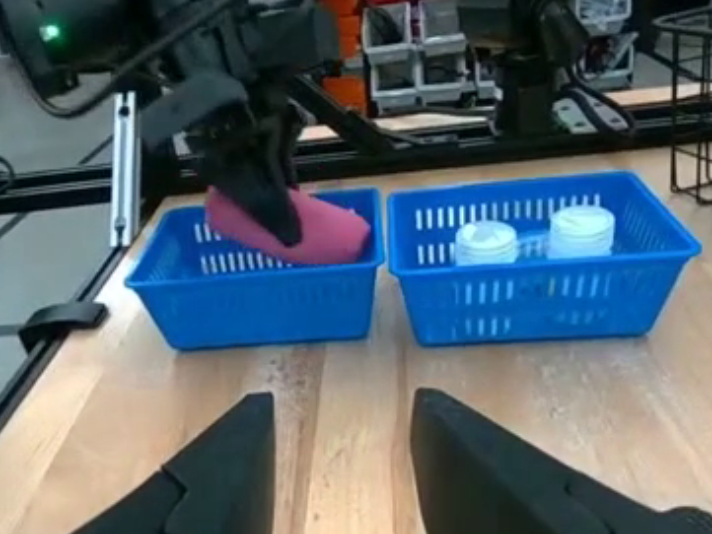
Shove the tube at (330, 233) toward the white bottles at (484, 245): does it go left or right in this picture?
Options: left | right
right
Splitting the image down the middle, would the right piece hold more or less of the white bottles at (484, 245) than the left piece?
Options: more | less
more
